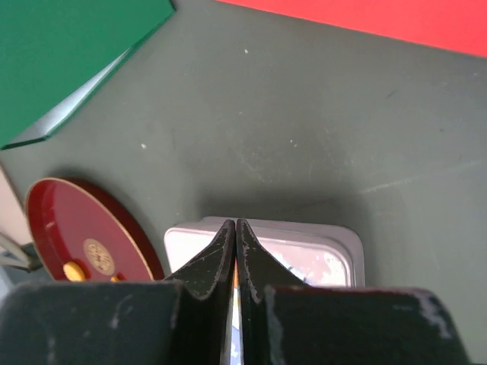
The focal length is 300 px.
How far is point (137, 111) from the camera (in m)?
0.329
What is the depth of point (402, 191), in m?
0.231
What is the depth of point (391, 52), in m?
0.199
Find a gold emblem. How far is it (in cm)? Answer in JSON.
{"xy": [99, 256], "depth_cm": 48.4}
